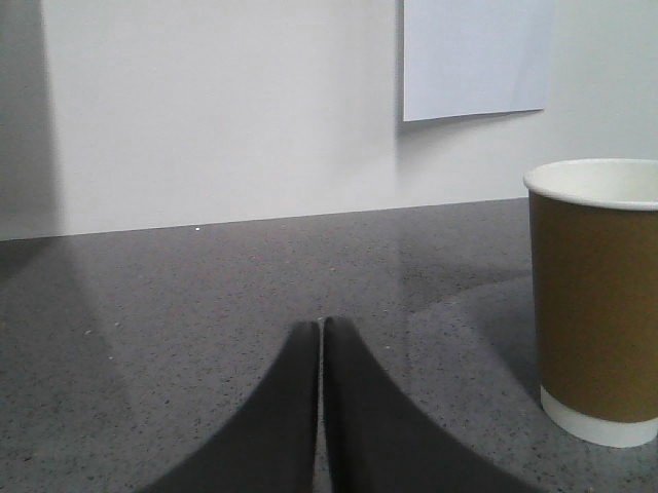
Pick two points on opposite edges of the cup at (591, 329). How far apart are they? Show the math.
True size ≈ 14.7 cm
Endpoints: (591, 159), (591, 442)
Size in the image = 442 − 159 = 283 px
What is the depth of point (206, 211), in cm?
65.4
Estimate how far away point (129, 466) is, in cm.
25.8
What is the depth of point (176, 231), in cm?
64.2
